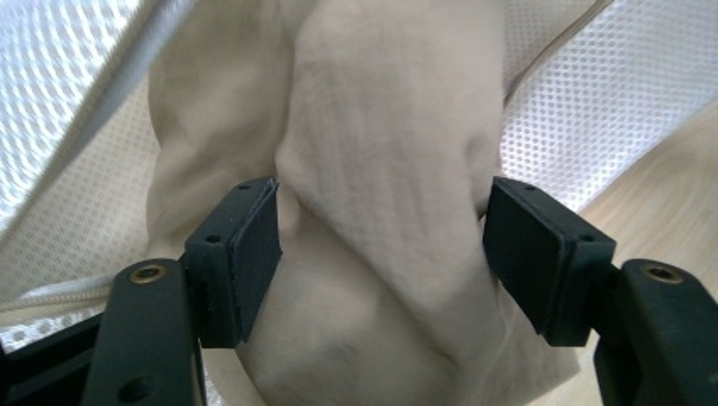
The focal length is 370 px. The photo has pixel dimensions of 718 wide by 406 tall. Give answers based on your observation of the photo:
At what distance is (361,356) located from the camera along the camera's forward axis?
9.5 cm

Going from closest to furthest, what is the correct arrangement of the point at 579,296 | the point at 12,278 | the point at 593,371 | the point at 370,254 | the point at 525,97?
the point at 579,296
the point at 370,254
the point at 12,278
the point at 593,371
the point at 525,97

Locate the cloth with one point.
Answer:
(381, 127)

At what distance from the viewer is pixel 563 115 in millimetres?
202

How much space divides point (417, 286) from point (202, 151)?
8.6 centimetres

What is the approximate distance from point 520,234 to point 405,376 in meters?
0.047

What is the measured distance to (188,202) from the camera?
12.8cm

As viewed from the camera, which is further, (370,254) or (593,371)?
(593,371)

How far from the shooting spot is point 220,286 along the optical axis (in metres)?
0.070

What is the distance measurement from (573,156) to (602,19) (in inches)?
2.91

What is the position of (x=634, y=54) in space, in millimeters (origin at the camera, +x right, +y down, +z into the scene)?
(146, -79, 193)

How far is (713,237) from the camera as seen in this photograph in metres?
0.219

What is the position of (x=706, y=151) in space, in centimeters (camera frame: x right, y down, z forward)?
(22.8, -3.4, 23.9)

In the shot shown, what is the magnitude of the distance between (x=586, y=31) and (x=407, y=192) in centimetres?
17.9

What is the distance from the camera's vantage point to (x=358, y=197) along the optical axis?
9.2 cm

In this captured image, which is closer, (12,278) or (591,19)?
(12,278)

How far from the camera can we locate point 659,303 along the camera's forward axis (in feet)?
0.196

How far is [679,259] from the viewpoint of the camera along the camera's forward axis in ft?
0.688
